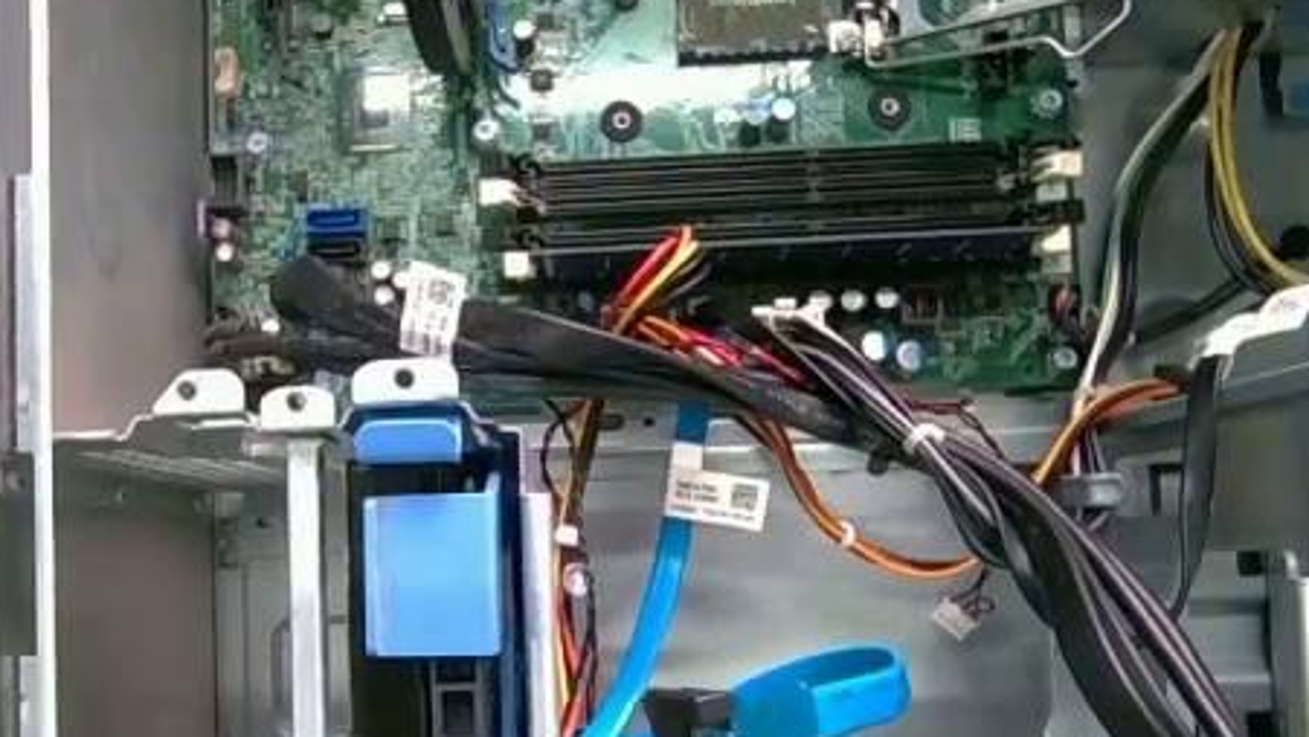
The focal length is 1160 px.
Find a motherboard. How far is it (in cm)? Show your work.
Pixel: (529, 36)
Endpoints: (210, 94), (1072, 94)
Size in the image = 1072 − 210 = 862 px
Real size ≈ 24.4 cm
Depth = focal length × real size ÷ size in the image = 1160 × 24.4 ÷ 862 = 32.8 cm
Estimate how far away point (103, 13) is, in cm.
26.8
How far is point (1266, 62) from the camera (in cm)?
32.3
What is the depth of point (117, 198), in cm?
27.4
